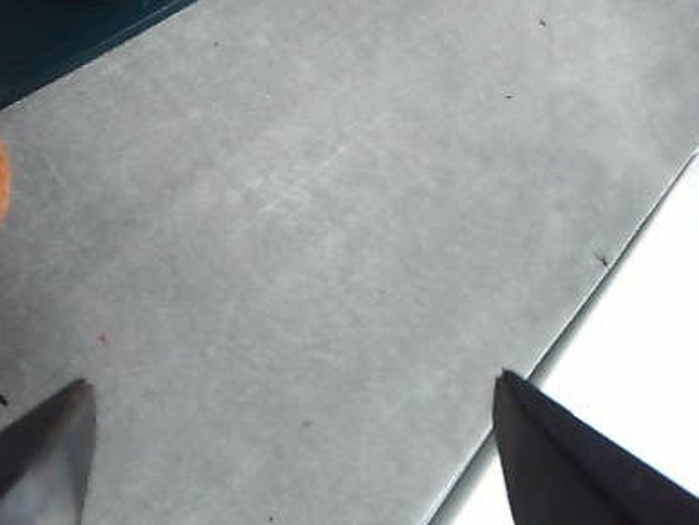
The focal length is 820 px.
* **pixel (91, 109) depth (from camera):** 0.36 m.
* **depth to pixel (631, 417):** 0.44 m.
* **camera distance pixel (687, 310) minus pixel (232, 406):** 0.14 m.
